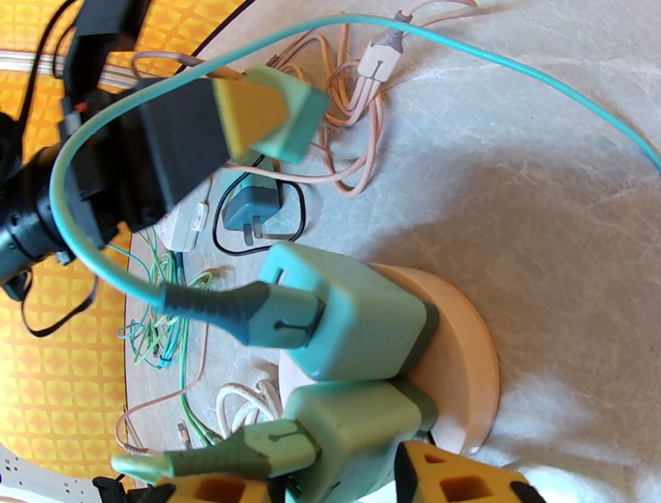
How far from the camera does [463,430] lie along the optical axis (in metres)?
0.102

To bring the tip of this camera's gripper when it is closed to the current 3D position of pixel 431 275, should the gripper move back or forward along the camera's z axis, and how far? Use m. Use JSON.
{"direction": "forward", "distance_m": 0.041}

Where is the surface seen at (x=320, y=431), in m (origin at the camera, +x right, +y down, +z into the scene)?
(-0.005, 0.039, 0.079)

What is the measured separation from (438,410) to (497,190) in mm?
86

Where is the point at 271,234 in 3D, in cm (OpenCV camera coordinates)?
(-4.6, -2.4, 23.0)

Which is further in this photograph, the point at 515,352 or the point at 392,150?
the point at 392,150

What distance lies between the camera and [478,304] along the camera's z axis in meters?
0.128

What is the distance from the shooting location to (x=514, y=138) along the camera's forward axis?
120 millimetres

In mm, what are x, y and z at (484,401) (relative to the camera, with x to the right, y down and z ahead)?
(50, 45, 107)

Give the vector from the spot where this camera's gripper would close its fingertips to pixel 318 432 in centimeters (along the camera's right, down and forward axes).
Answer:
(-0.8, -0.9, -1.0)

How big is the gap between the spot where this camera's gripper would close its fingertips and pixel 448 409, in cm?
3.7

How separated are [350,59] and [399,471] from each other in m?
0.219

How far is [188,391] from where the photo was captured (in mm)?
326

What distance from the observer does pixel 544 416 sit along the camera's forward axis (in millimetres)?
103

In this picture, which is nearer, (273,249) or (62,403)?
(273,249)

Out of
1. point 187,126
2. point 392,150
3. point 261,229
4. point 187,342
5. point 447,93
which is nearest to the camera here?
point 187,126

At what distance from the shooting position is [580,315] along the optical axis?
0.324 feet

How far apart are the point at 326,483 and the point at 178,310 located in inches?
2.21

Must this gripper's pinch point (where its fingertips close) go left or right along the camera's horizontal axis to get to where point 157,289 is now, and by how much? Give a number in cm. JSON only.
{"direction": "left", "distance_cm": 4.0}

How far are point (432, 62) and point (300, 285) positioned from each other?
137 millimetres

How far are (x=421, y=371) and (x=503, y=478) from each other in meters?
0.052

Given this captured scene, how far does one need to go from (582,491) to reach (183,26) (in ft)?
2.301

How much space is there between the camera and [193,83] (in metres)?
0.109

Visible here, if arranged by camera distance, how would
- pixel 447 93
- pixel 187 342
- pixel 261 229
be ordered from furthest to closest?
pixel 187 342 > pixel 261 229 > pixel 447 93

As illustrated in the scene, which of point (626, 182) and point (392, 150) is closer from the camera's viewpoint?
point (626, 182)

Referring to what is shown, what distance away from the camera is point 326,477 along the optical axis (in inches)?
3.02

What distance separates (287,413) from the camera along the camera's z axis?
0.289 feet
